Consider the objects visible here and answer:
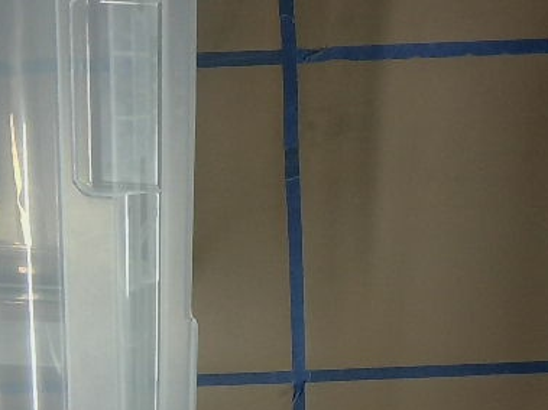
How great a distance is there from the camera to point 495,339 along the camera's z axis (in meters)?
0.504

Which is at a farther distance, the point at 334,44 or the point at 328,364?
the point at 328,364

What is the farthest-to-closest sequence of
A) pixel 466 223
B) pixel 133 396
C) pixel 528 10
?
1. pixel 466 223
2. pixel 528 10
3. pixel 133 396

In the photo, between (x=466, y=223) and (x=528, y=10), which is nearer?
(x=528, y=10)

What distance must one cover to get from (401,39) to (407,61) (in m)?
0.015

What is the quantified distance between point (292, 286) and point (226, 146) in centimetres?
11.4

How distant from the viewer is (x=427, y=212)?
485 mm

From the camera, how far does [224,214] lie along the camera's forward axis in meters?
0.486

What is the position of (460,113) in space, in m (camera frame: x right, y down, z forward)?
(0.130, -0.064, 0.470)

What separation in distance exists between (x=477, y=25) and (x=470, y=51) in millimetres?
18

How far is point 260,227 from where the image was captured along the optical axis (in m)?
0.488

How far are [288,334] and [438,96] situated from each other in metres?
0.206

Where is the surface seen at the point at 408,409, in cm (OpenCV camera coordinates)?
(10.5, 16.0, 51.7)

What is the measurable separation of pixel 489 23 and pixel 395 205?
0.139 m

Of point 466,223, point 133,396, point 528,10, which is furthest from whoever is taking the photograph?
point 466,223

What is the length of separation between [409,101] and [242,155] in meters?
0.123

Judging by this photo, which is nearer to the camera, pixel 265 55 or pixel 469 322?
pixel 265 55

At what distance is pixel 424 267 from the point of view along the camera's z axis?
493mm

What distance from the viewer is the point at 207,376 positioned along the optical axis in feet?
1.682

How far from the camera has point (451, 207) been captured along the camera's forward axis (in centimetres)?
48.3

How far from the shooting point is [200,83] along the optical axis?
0.468 metres

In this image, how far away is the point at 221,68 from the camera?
1.527 ft

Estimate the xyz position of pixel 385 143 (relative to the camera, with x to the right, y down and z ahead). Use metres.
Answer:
(0.079, -0.043, 0.475)
